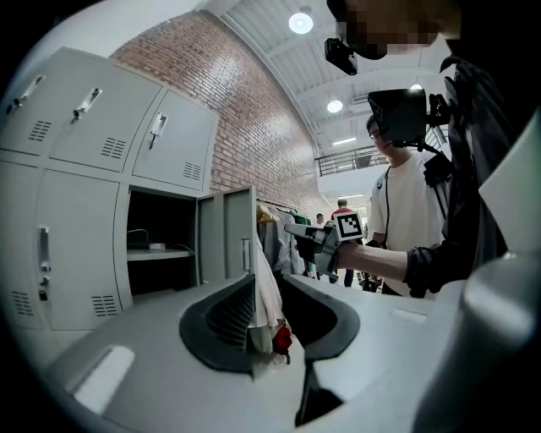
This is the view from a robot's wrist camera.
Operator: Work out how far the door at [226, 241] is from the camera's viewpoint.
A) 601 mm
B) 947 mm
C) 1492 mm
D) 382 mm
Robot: D
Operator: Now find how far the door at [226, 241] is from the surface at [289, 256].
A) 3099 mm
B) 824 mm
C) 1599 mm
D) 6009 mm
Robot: B
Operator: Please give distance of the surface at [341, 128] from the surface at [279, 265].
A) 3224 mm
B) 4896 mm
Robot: B
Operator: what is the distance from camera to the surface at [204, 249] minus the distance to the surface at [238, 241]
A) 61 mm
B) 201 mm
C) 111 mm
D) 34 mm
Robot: A
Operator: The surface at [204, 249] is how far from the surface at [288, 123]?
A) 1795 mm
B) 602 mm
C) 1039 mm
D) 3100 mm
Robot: D
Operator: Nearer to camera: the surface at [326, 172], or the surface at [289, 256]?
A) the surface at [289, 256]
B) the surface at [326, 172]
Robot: A
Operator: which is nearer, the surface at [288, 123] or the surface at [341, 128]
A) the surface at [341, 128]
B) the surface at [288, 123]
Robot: B
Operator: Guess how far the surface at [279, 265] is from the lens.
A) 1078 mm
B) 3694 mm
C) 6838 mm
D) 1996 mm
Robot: A
